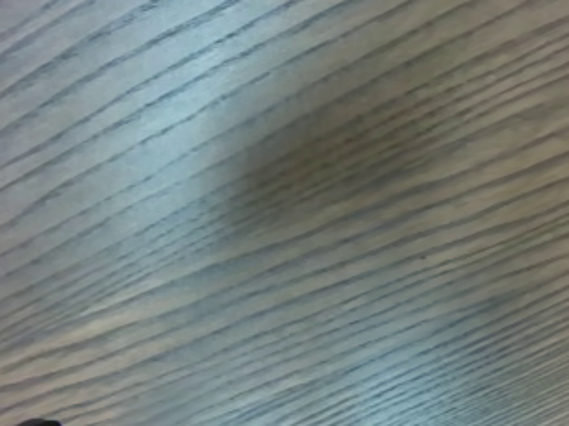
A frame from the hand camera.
Distance of the surface at (338, 52) from camera < 500 mm? Reply YES or NO. Answer: YES
I want to know how far the surface at (525, 6) is from the camera. Answer: 225 mm
From the camera, how far is the surface at (95, 399)? Answer: 268 mm
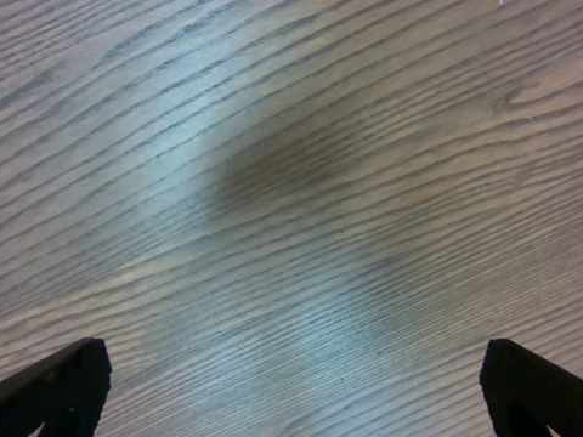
Distance of the surface at (542, 128) from camera < 500 mm? Reply YES or NO. Answer: YES
I want to know how far the surface at (225, 222) is from the camera. Answer: 247 mm
From the camera, how far is the surface at (405, 410)? Answer: 305 mm
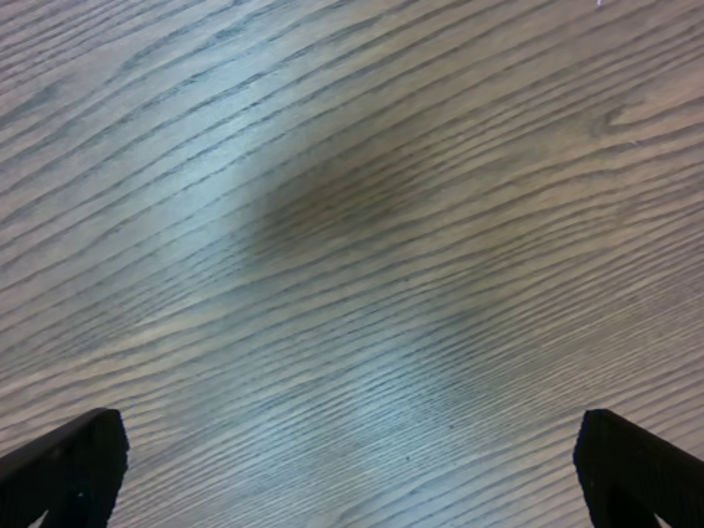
Distance of the surface at (173, 141) from camera < 100 mm? Reply YES or NO. Answer: NO
I want to know how far the surface at (326, 191) is from the camera. Answer: 238 mm
From the camera, how far is the surface at (528, 477)? Answer: 306 mm
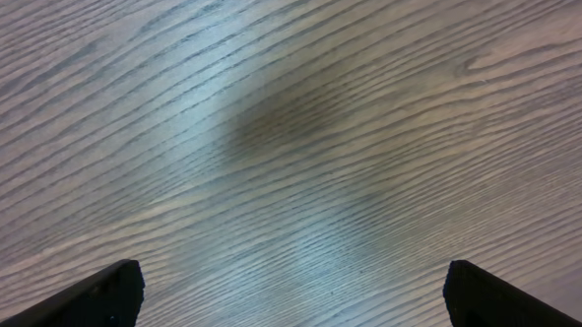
Distance of the surface at (273, 262) from camera < 100 mm? Reply YES or NO. Answer: NO
I want to know how far the surface at (550, 191) is from the camera. Answer: 283 mm
From the camera, how far is the surface at (376, 278)? Answer: 291 mm
